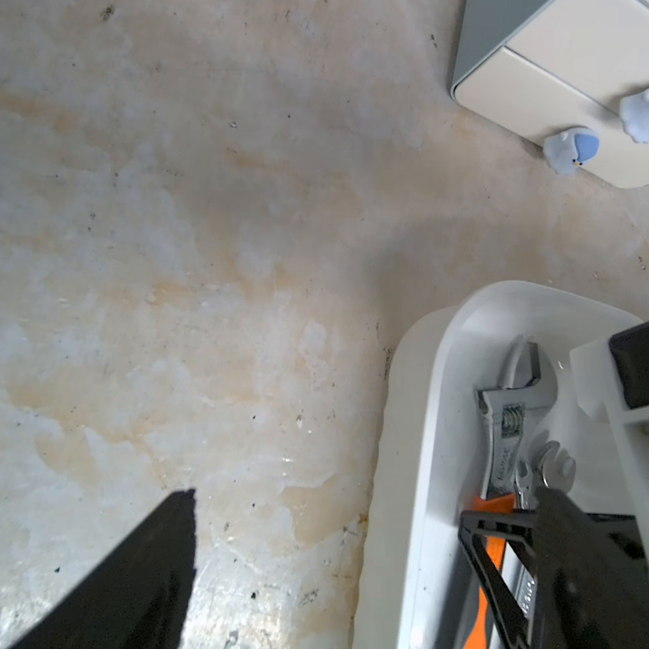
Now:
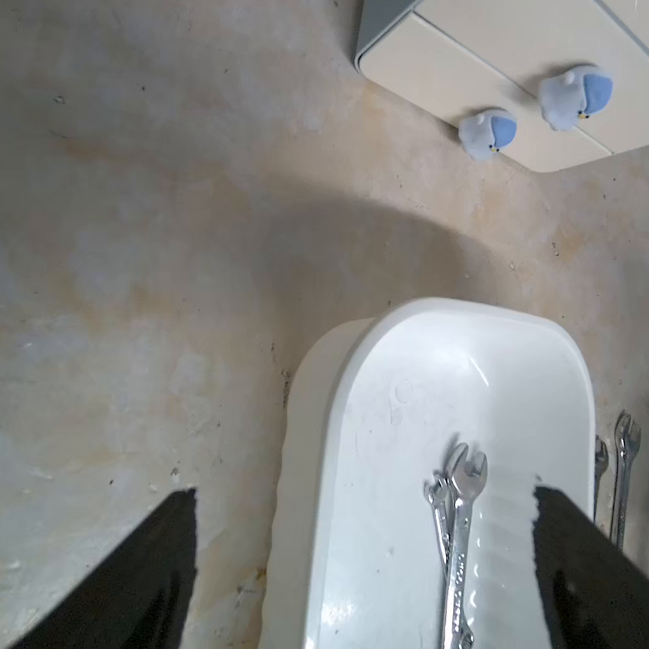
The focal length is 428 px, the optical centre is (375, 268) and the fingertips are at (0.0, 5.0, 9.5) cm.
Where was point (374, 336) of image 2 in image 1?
[462, 314]
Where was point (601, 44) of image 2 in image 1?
out of view
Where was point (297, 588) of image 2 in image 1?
[400, 533]
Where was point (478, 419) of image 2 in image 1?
[565, 416]
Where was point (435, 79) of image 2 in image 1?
[522, 102]
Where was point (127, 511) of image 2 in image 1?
[263, 444]
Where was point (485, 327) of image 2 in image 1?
[567, 318]
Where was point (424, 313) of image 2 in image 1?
[508, 295]
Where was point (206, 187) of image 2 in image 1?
[330, 192]
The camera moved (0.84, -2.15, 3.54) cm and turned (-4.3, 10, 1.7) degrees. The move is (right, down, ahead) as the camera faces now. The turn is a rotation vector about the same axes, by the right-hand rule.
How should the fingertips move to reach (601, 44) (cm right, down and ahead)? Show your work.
Match in image 1: out of view, so can't triangulate
Depth ~ 18.6 cm
Right of the camera ~ 9.9 cm
Down from the camera ~ -9.2 cm
From the fingertips = (right, down, depth) - fingertips = (9.9, -9.2, 18.6) - (0.0, 5.0, 9.5) = (9.9, -14.2, 9.1) cm
Between the fingers? no
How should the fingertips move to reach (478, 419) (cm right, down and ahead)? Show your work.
Match in image 1: (565, 416)
Lens distortion: small
Without the rotation = (565, 416) rotated by (4.3, -10, -1.7) degrees = (482, 369)
Parallax in y = 369 - 419 = -50 px
Pixels from centre = 369 - 268 = 101 px
Depth = (focal length * move down - pixels from centre * move ahead) / parallax = (428 * (-2.15) - 101 * 3.54) / (-50) = (-920.2 - 357.54) / (-50) = -1277.74 / (-50) = 25.6 cm
Right of the camera ~ 6.2 cm
Down from the camera ~ 8.4 cm
From the fingertips = (right, down, depth) - fingertips = (6.2, 8.4, 25.6) - (0.0, 5.0, 9.5) = (6.2, 3.4, 16.1) cm
Between the fingers? no
